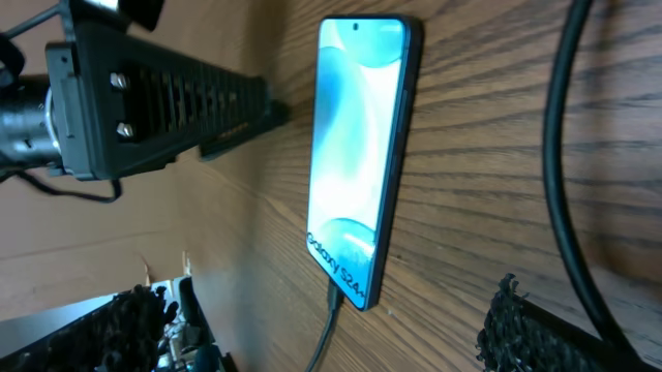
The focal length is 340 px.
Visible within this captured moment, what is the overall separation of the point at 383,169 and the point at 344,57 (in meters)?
0.06

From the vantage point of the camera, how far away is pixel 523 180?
11.3 cm

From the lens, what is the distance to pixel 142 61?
14.6cm

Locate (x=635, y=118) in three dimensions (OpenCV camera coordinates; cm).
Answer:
(8.0, -1.7, 8.7)

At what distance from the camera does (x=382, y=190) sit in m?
0.17

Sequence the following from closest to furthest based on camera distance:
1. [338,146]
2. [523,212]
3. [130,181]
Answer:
[523,212], [338,146], [130,181]

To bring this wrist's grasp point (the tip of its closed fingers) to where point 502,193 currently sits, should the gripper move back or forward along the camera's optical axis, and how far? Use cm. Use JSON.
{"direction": "forward", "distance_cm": 2.6}

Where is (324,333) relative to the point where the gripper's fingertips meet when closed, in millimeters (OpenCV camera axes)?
(-3, 78, 160)

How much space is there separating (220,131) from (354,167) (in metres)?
0.07

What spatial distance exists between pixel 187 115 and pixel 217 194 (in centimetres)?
36.5

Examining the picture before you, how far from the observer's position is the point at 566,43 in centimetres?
9.4

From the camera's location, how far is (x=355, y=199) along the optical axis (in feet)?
0.61

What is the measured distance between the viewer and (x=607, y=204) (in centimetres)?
9.4

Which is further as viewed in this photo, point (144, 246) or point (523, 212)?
point (144, 246)

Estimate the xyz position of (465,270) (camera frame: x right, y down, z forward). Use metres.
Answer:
(0.057, 0.036, 0.139)

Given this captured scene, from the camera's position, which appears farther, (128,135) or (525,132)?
(128,135)

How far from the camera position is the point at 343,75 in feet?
0.59

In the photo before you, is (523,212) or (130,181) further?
(130,181)

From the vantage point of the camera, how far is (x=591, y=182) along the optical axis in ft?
0.32

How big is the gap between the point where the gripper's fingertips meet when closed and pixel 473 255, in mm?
72

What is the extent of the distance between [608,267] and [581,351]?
0.160 ft

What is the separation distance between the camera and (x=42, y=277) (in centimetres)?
82.1

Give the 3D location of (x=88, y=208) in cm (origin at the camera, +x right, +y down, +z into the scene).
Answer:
(-61.0, 6.0, 84.7)

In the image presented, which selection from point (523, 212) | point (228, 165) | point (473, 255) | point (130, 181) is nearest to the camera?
point (523, 212)

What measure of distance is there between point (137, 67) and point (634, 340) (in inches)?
7.92

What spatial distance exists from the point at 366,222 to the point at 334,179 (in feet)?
0.12

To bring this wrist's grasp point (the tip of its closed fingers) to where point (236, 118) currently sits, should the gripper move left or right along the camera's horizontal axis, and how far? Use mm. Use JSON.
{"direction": "left", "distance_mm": 45}
